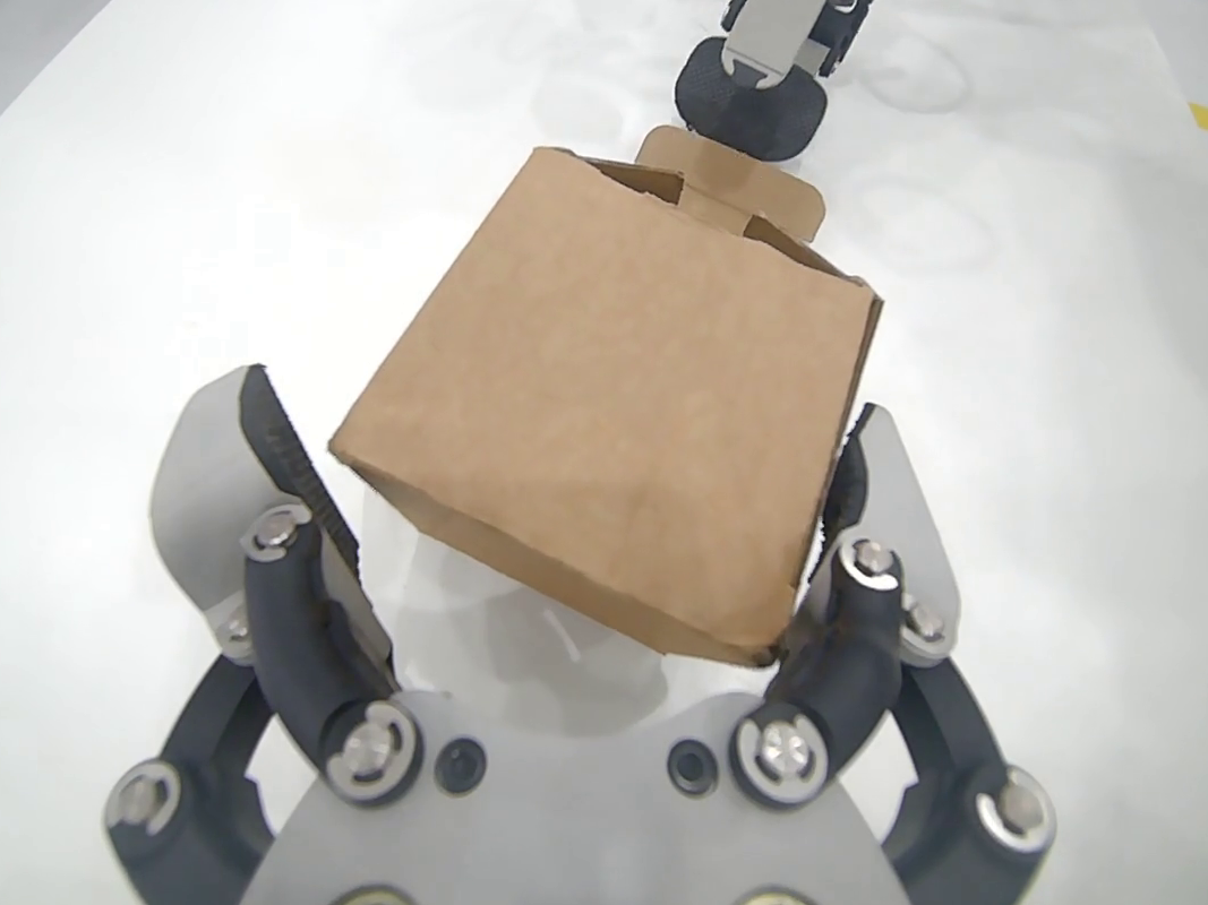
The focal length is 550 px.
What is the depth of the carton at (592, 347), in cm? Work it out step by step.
True size ≈ 8.1 cm
Endpoints: (447, 275), (832, 467)
Apparent size = √((832 − 447)² + (467 − 275)²) = 430 px
Depth = focal length × true size / apparent size = 550 × 8.1 / 430 = 10.4 cm
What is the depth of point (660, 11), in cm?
27.7
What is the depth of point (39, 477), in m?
0.157
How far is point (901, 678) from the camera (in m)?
0.078
